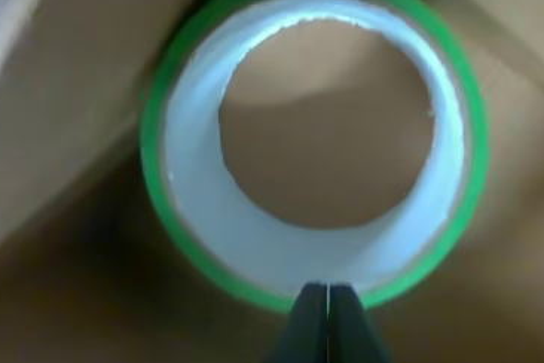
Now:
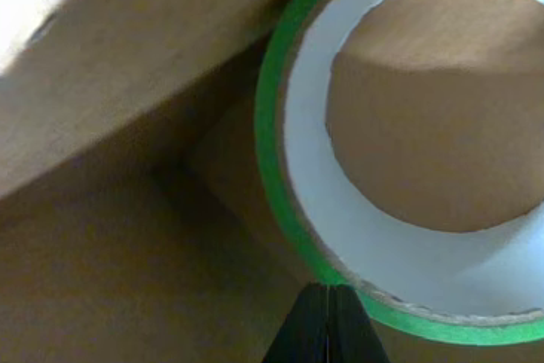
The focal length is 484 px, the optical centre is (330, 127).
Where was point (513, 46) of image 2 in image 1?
[358, 66]
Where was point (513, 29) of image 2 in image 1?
[354, 52]
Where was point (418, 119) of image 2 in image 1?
[300, 141]
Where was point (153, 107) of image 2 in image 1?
[64, 190]
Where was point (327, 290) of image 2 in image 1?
on the gripper
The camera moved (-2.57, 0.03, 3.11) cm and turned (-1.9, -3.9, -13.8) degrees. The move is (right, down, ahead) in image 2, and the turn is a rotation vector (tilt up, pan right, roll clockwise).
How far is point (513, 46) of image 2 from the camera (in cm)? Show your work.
In image 1: (358, 66)
Lens distortion: small
Corrected for the turn = (358, 66) rotated by (1.9, 3.9, 13.8) degrees = (407, 62)
Parallax in x = 407 - 513 = -106 px
Pixels from centre = 407 - 330 = 77 px
Depth = (focal length · move right - pixels from centre · move ahead) / parallax = (484 · (-2.57) - 77 · 3.11) / (-106) = (-1243.88 - 239.47) / (-106) = -1483.35 / (-106) = 14.0 cm
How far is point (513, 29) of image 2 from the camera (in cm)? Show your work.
In image 1: (354, 52)
Lens distortion: small
Corrected for the turn = (354, 52) rotated by (1.9, 3.9, 13.8) degrees = (407, 47)
Parallax in x = 407 - 513 = -106 px
Pixels from centre = 407 - 330 = 77 px
Depth = (focal length · move right - pixels from centre · move ahead) / parallax = (484 · (-2.57) - 77 · 3.11) / (-106) = (-1243.88 - 239.47) / (-106) = -1483.35 / (-106) = 14.0 cm
